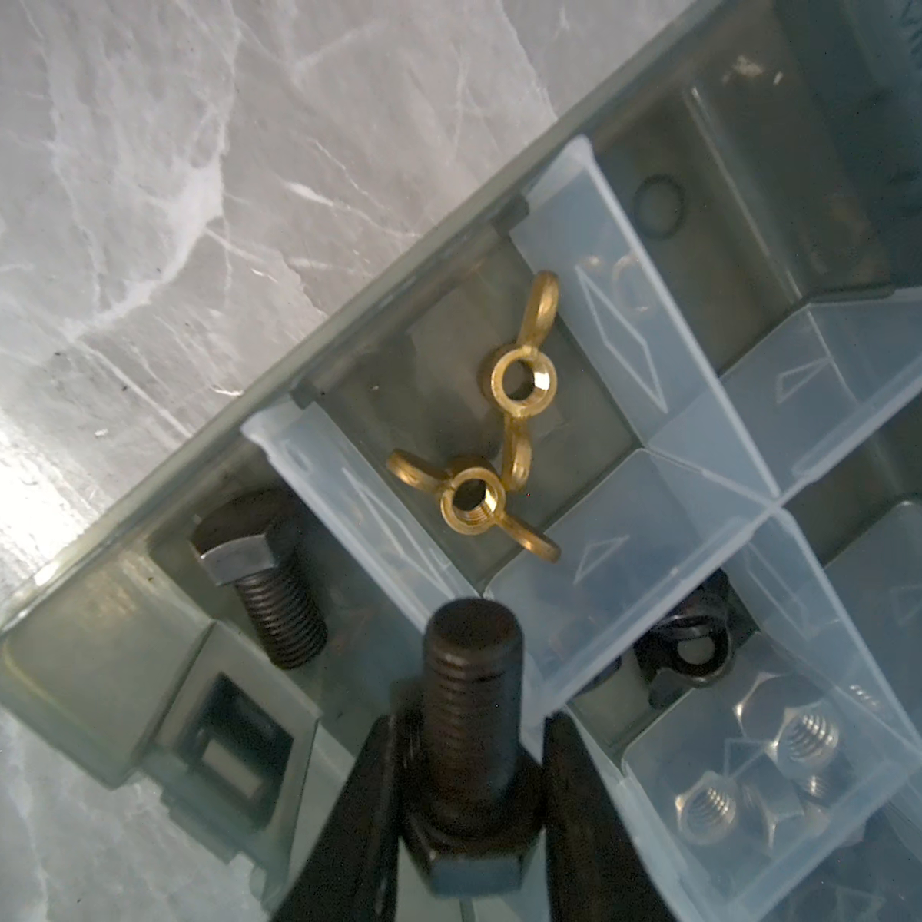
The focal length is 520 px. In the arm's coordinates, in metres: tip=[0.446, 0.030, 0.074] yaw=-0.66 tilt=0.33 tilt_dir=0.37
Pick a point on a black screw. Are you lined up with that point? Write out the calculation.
Black screw: pixel (472, 638)
Spot straight below the gripper: (468, 744)
Error right in the picture ~ -0.002 m
Error up in the picture ~ 0.027 m
Picture right, in the arm's axes = (cos(yaw), sin(yaw)) = (cos(-0.66), sin(-0.66)) = (0.790, -0.613)
Picture up, in the arm's axes = (-sin(yaw), cos(yaw)) = (0.613, 0.790)
Move = error right * picture right + error up * picture up = -0.002 * (0.790, -0.613) + 0.027 * (0.613, 0.790) = (0.015, 0.023) m
Goal = tip + move = (0.446, 0.030) + (0.015, 0.023) = (0.461, 0.053) m
Distance to move = sqrt(0.015**2 + 0.023**2) = 0.027 m
Lined up (within 0.02 m)? 0.027 >= 0.02, so no
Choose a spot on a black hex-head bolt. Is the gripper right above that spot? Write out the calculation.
Black hex-head bolt: pixel (247, 539)
Spot straight below the gripper: (468, 744)
Error right in the picture ~ -0.043 m
Error up in the picture ~ 0.027 m
Picture right, in the arm's axes = (cos(yaw), sin(yaw)) = (cos(-0.66), sin(-0.66)) = (0.790, -0.613)
Picture up, in the arm's axes = (-sin(yaw), cos(yaw)) = (0.613, 0.790)
Move = error right * picture right + error up * picture up = -0.043 * (0.790, -0.613) + 0.027 * (0.613, 0.790) = (-0.017, 0.048) m
Goal = tip + move = (0.446, 0.030) + (-0.017, 0.048) = (0.429, 0.078) m
Distance to move = sqrt((-0.017)**2 + 0.048**2) = 0.051 m
Lined up (within 0.02 m)? 0.051 >= 0.02, so no
